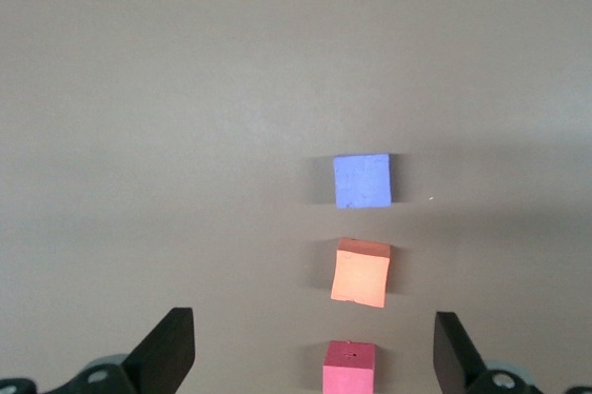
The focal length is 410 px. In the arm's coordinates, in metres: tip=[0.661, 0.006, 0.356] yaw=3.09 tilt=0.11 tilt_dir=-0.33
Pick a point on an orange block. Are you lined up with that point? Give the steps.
Orange block: at (361, 268)
Going straight down, the gripper lands at: (363, 212)
Gap right in the picture: about 0.001 m
Gap up in the picture: about -0.055 m
Picture right, in the arm's axes = (cos(yaw), sin(yaw)) = (cos(3.09), sin(3.09)) = (-0.999, 0.052)
Picture up, in the arm's axes = (-sin(yaw), cos(yaw)) = (-0.052, -0.999)
Move = gap right * picture right + gap up * picture up = 0.001 * (-0.999, 0.052) + (-0.055) * (-0.052, -0.999) = (0.002, 0.055) m
Target = tip + move = (0.661, 0.006) + (0.002, 0.055) = (0.663, 0.061) m
Distance to move = sqrt(0.002^2 + 0.055^2) = 0.055 m
Lined up (within 0.02 m)? 0.055 >= 0.02, so no
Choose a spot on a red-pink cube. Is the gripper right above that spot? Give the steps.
Red-pink cube: at (350, 360)
Going straight down, the gripper lands at: (363, 212)
Gap right in the picture: about -0.018 m
Gap up in the picture: about -0.178 m
Picture right, in the arm's axes = (cos(yaw), sin(yaw)) = (cos(3.09), sin(3.09)) = (-0.999, 0.052)
Picture up, in the arm's axes = (-sin(yaw), cos(yaw)) = (-0.052, -0.999)
Move = gap right * picture right + gap up * picture up = -0.018 * (-0.999, 0.052) + (-0.178) * (-0.052, -0.999) = (0.027, 0.177) m
Target = tip + move = (0.661, 0.006) + (0.027, 0.177) = (0.688, 0.183) m
Distance to move = sqrt(0.027^2 + 0.177^2) = 0.179 m
Lined up (within 0.02 m)? 0.179 >= 0.02, so no
